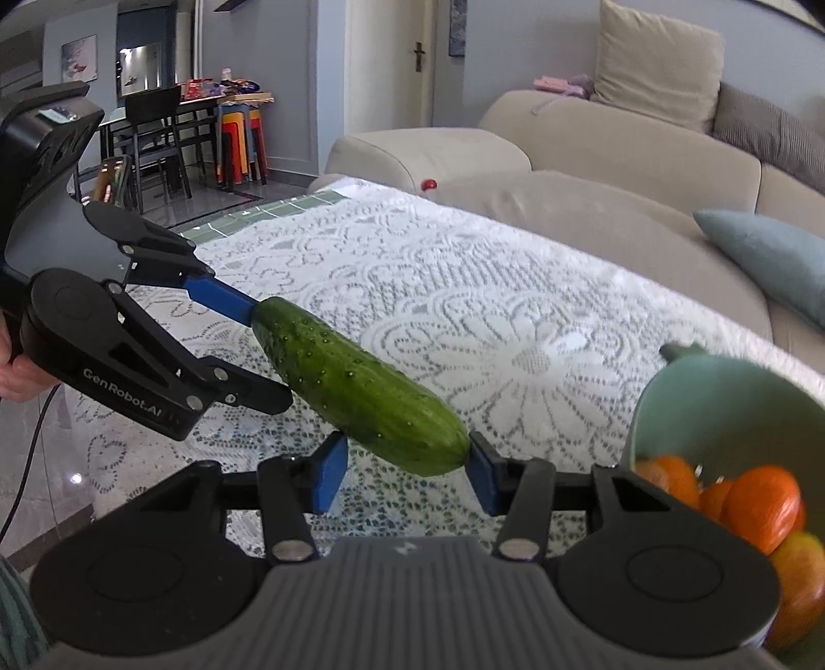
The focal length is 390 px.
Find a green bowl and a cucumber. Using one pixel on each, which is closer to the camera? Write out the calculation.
Green bowl: at (728, 415), depth: about 16.7 cm
Cucumber: at (399, 419), depth: about 12.9 cm
Compare the depths: 12.9 < 16.7
Closer: cucumber
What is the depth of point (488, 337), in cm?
31.2
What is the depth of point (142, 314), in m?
0.136
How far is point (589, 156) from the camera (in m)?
1.008
